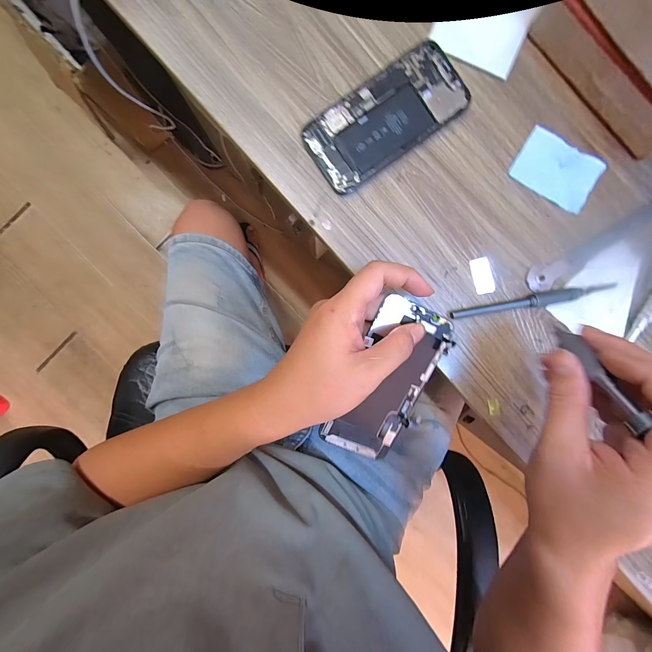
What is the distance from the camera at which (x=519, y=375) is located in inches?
11.35

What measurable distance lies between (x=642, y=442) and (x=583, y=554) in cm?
8.4

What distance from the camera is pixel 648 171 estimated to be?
28.5 centimetres

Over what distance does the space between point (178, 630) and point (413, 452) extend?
324mm

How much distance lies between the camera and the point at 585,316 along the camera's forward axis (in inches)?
11.63

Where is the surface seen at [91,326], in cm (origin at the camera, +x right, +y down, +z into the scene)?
(-77.8, 0.2, 101.5)

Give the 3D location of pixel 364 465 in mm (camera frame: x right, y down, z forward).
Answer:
(52, 187, 411)

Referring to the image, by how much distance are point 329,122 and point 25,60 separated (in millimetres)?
1316

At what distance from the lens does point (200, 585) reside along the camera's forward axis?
202 mm

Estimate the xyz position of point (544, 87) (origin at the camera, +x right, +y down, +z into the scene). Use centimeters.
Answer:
(20.0, -21.9, 28.1)

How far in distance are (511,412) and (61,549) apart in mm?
360

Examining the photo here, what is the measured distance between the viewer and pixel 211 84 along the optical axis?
0.907ft

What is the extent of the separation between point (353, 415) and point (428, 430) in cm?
20.7

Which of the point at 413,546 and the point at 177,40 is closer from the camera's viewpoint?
the point at 177,40

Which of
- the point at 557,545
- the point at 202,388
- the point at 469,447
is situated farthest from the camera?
the point at 469,447

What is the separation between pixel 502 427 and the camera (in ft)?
0.961

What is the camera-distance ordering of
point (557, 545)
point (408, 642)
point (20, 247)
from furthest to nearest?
1. point (20, 247)
2. point (408, 642)
3. point (557, 545)

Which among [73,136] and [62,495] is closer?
[62,495]

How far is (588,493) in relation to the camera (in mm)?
183

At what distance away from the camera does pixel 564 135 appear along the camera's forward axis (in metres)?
0.284

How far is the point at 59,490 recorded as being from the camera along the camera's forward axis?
0.798 feet

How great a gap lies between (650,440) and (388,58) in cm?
34.5
